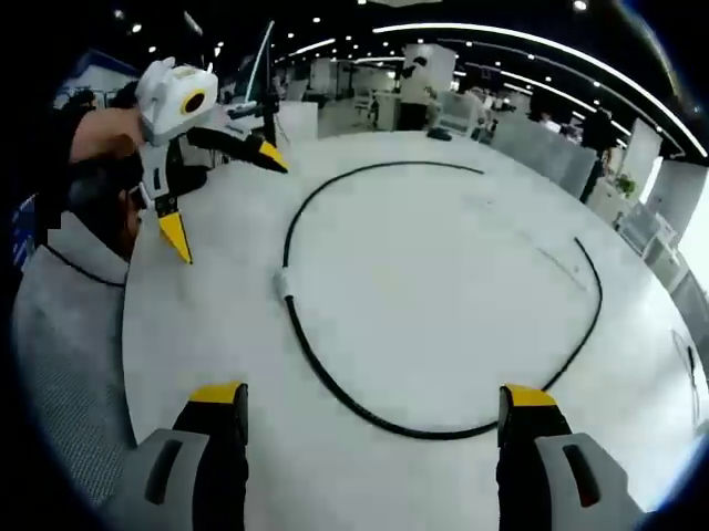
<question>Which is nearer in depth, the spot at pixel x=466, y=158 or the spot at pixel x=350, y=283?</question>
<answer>The spot at pixel x=350, y=283.</answer>
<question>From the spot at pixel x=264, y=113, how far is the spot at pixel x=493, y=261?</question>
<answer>73.4 cm.</answer>
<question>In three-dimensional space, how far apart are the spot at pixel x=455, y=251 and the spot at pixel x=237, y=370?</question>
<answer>26.6 cm.</answer>
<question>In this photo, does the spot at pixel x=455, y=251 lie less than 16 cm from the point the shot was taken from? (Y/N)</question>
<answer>N.</answer>
